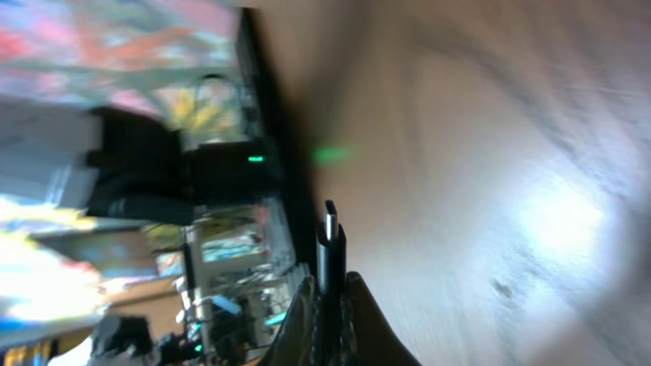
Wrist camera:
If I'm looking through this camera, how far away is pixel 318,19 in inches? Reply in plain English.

Somewhere near 9.8 inches.

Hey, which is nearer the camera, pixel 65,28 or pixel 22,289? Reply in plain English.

Pixel 65,28.

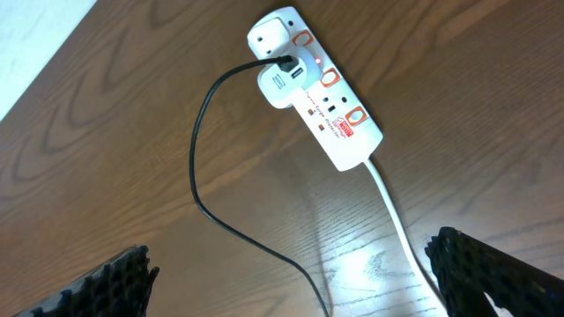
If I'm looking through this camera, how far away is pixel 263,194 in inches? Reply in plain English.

Somewhere near 16.0 inches.

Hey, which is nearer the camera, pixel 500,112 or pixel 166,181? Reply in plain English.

Pixel 500,112.

